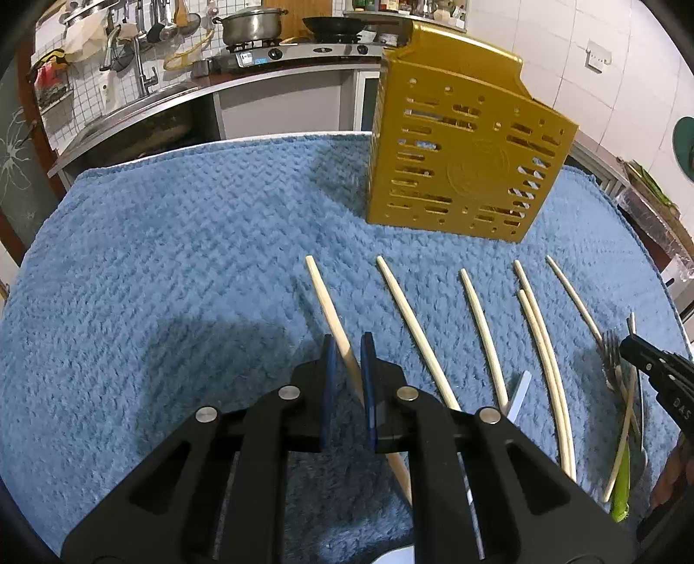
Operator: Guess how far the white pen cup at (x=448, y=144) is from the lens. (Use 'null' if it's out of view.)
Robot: null
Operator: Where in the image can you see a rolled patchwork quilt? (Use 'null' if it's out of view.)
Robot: null
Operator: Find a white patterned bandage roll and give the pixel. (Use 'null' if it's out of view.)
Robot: null
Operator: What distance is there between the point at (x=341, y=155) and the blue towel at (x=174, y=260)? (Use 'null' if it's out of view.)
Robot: 8.2 inches.
